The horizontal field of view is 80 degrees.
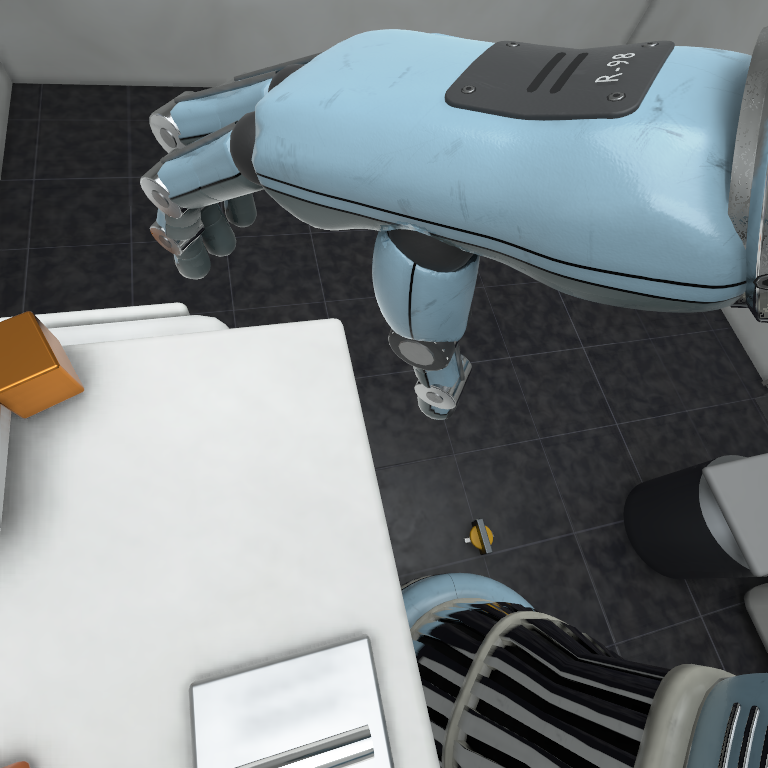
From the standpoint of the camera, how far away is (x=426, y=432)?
4.692 feet

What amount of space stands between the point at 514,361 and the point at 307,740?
4.649ft

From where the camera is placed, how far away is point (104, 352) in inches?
16.27

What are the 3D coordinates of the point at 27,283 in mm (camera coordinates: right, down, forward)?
(-1098, -310, 1410)

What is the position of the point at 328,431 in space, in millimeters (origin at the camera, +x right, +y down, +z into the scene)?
(-51, 43, 418)

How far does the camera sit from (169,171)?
153 millimetres

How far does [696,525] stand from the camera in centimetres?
115.9

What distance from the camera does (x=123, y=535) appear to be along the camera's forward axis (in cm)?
35.6

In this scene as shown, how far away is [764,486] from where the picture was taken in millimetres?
1140

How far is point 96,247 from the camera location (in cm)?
150.2

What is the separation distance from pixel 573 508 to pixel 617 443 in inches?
11.66

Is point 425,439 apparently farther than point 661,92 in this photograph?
Yes

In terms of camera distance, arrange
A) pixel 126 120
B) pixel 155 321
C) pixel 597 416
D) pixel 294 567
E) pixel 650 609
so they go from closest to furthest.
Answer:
pixel 294 567
pixel 155 321
pixel 650 609
pixel 597 416
pixel 126 120

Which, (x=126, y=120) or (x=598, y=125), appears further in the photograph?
(x=126, y=120)

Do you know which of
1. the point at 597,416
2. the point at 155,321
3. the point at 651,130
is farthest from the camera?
the point at 597,416

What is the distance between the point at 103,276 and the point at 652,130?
1700mm

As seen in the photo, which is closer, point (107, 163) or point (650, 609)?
point (650, 609)

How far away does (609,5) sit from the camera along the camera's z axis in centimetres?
196.3

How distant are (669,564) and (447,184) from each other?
1540 mm

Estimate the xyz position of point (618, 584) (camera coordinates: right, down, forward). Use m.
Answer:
(0.684, 0.585, 1.335)

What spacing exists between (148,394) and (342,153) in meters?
0.363

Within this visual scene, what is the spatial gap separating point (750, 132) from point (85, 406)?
0.450 metres

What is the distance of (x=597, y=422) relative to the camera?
1.551 metres
